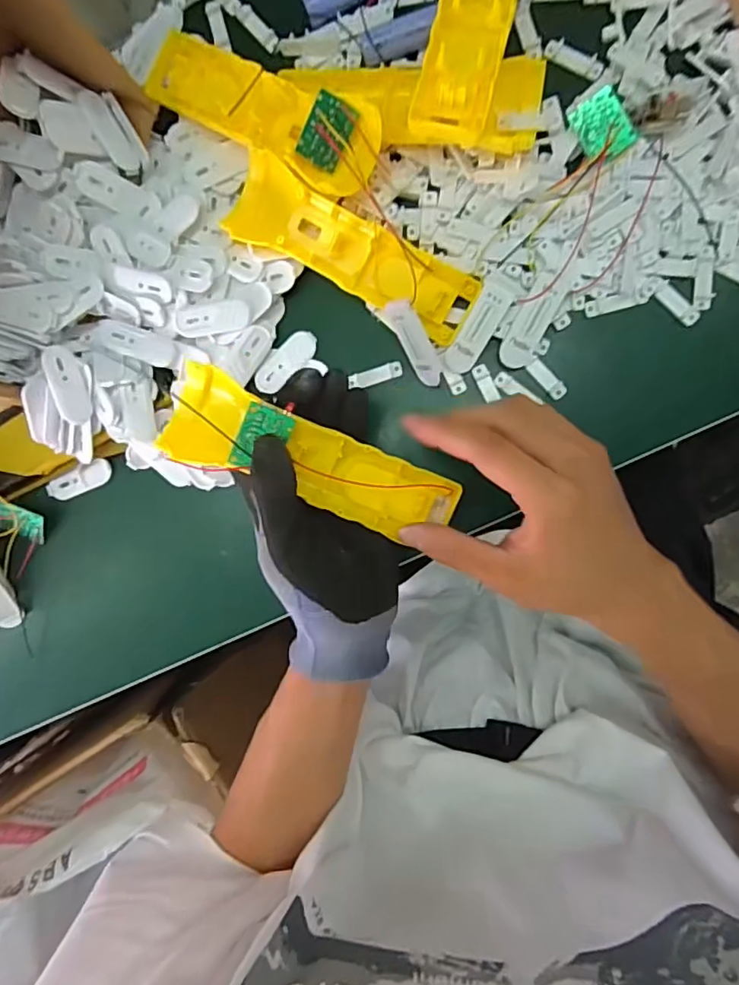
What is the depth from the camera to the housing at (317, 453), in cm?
30.5
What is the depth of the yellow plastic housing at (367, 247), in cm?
33.8
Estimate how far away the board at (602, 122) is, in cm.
32.2
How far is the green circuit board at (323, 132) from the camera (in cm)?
31.4
